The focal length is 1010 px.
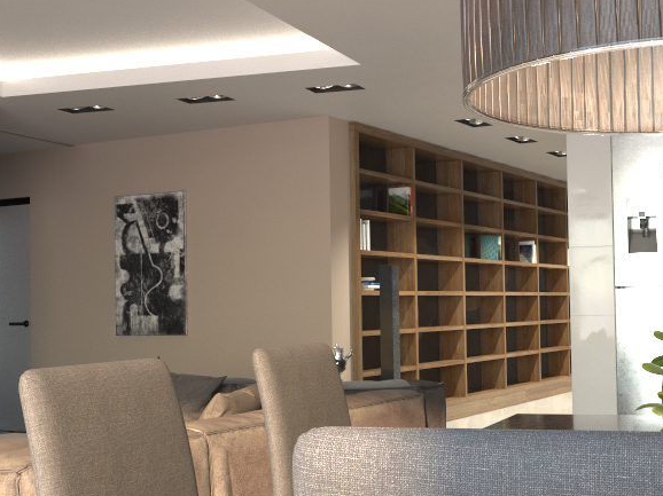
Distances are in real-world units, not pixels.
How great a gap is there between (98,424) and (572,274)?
6017 millimetres

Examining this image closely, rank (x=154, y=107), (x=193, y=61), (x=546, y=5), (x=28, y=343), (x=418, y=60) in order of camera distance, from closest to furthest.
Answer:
(x=546, y=5), (x=418, y=60), (x=193, y=61), (x=154, y=107), (x=28, y=343)

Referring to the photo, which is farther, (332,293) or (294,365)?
(332,293)

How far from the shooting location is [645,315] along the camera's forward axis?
7069 mm

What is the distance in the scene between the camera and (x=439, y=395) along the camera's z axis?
468cm

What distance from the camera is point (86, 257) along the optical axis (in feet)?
29.8

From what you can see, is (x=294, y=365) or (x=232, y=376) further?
(x=232, y=376)

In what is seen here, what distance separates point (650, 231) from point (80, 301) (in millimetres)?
4881

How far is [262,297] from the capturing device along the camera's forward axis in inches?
315

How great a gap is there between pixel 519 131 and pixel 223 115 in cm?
241

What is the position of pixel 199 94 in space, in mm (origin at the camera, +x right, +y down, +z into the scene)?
(-866, -1026, 7025)

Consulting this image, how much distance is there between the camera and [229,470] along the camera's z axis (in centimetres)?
337

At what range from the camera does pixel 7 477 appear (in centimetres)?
277

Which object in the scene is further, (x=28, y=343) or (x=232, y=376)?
(x=28, y=343)

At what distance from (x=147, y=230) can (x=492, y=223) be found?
3.53 metres

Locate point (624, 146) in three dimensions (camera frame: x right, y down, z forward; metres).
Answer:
(2.14, -0.76, 7.20)

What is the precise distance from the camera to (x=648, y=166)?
280 inches

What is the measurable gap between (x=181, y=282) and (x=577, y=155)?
3.34 metres

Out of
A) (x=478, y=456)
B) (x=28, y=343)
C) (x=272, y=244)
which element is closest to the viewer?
(x=478, y=456)

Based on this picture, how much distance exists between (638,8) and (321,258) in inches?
250

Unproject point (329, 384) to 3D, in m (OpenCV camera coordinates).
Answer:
(0.00, 0.33, 2.47)

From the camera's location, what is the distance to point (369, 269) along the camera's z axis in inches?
337

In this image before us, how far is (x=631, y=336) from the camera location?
711 centimetres
